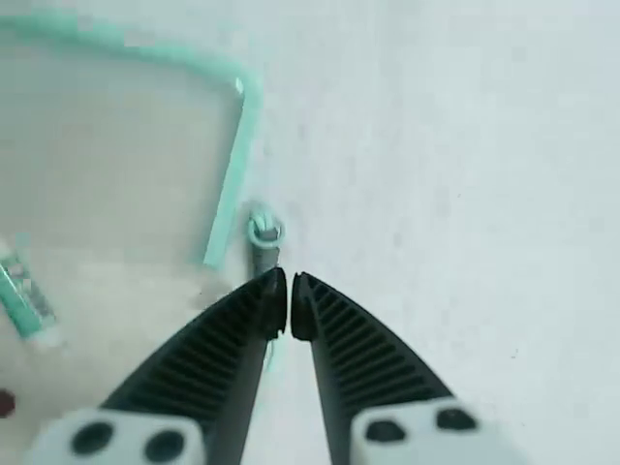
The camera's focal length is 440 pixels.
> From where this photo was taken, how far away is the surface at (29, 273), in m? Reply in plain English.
From where the picture was taken, the surface at (29, 273) is about 0.273 m away.
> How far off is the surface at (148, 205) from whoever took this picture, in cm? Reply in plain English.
The camera is separated from the surface at (148, 205) by 27.3 cm.
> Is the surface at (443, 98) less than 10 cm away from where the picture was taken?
No
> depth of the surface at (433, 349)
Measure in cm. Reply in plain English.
The surface at (433, 349) lies at roughly 29.5 cm from the camera.
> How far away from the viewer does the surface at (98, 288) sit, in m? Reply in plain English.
Along the camera's viewing axis, the surface at (98, 288) is 0.276 m out.
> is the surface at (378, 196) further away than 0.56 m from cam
No
